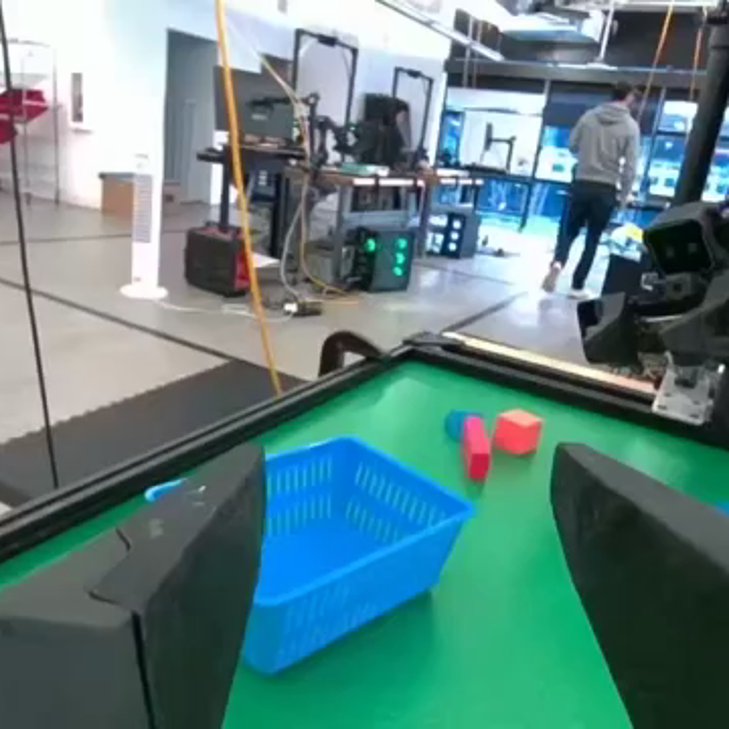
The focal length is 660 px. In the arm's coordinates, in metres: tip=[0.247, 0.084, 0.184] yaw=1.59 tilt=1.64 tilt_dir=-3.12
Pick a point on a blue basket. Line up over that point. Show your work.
Blue basket: at (363, 519)
Where the gripper would land: below the picture
Error right in the picture ≈ 0.018 m
Error up in the picture ≈ 0.285 m
Picture right, in the arm's axes = (cos(yaw), sin(yaw)) = (cos(1.59), sin(1.59)) = (-0.019, 1.000)
Picture up, in the arm's axes = (-sin(yaw), cos(yaw)) = (-1.000, -0.019)
Move = error right × picture right + error up × picture up = 0.018 × (-0.019, 1.000) + 0.285 × (-1.000, -0.019) = (-0.285, 0.013) m
New position = tip + move = (0.247, 0.084) + (-0.285, 0.013) = (-0.038, 0.097) m
Distance to move = √((-0.285)² + 0.013²) = 0.285 m
Lined up to begin with (within 0.02 m)? 0.285 ≥ 0.02, so no
